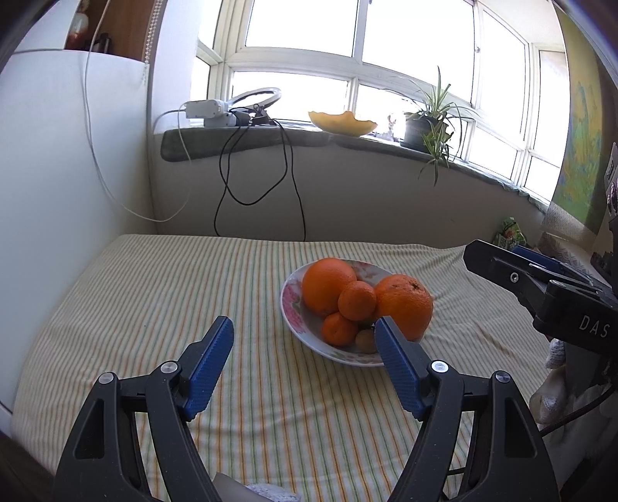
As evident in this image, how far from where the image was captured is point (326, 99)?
43.43 inches

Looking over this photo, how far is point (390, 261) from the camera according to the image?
0.411 metres

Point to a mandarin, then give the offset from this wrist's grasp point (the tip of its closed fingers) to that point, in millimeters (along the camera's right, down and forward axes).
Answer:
(357, 300), offset (50, 6, 84)

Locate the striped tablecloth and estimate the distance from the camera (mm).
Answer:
(155,309), 254 mm

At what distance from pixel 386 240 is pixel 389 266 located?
30.2 cm

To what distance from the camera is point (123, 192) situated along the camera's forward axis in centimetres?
39.7

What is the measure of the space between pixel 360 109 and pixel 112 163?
4.083 ft

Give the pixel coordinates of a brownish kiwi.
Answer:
(365, 341)

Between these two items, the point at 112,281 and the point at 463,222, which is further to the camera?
the point at 463,222

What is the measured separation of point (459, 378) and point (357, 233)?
0.611 metres

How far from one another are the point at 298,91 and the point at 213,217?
0.954m

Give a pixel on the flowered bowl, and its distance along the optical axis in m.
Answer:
(293, 309), 0.258 m

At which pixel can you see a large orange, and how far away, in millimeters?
(327, 285), 248 millimeters

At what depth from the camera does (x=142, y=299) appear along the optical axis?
0.264 meters

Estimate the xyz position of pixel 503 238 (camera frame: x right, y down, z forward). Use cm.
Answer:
(75.3, -6.8, 66.2)

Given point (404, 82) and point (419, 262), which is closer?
point (419, 262)

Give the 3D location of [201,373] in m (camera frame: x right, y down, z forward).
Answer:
(-0.037, 0.042, 0.072)

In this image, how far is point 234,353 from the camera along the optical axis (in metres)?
0.224

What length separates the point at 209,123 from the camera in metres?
0.515

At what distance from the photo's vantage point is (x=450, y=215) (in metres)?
0.650

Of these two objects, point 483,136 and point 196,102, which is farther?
point 483,136

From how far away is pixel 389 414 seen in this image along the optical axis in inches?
6.95
